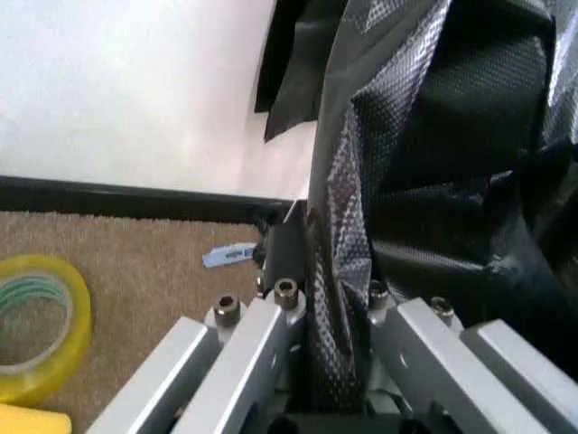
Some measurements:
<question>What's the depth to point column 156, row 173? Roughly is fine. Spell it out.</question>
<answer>Four hundred twenty-seven millimetres.</answer>
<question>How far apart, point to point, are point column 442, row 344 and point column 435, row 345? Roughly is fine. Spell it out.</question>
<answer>Two millimetres.</answer>
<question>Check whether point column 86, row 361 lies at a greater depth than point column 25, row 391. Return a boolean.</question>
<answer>True</answer>
